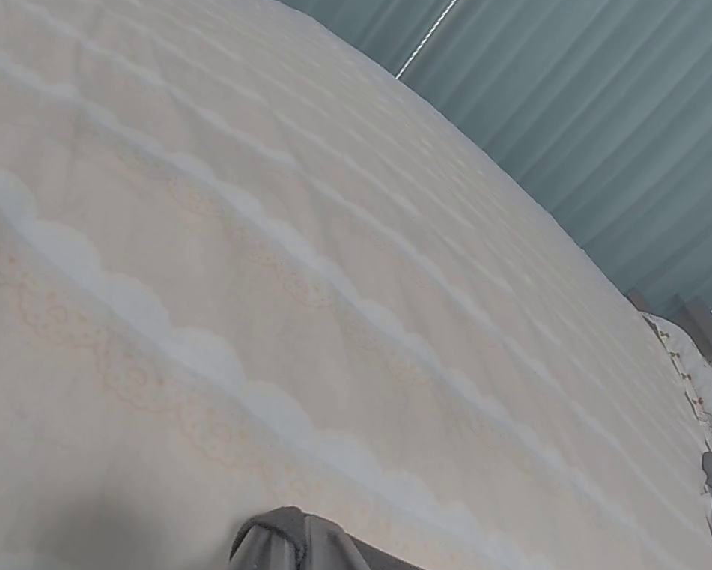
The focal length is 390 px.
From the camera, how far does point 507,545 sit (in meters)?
0.143

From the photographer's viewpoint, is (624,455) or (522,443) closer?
(522,443)

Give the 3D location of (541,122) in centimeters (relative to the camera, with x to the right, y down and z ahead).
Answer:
(69.1, -60.0, 134.8)

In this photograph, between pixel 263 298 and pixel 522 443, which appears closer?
pixel 263 298

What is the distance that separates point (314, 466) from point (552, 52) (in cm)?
158.8

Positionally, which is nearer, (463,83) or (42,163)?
(42,163)

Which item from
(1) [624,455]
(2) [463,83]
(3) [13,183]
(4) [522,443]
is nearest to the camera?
(3) [13,183]

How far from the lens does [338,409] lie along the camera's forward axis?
13.5 cm

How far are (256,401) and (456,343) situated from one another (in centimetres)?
13.8

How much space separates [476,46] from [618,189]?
76.0 centimetres

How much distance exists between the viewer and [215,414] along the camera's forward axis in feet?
0.338

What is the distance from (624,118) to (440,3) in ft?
2.533

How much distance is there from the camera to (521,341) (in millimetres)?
292

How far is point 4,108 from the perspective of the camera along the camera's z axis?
0.121m

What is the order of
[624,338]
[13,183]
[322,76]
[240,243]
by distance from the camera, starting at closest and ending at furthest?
[13,183] < [240,243] < [322,76] < [624,338]

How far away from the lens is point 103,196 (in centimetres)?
12.7

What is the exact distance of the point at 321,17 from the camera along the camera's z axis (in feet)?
4.279

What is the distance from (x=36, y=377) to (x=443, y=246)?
28.4 centimetres

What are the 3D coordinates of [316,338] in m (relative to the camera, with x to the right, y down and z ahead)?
(-0.015, 0.021, 0.151)

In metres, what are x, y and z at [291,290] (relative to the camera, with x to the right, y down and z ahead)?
(-0.027, 0.002, 0.160)

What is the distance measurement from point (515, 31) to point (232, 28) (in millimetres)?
1215

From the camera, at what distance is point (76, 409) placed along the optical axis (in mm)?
78

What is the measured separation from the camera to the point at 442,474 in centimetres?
14.6
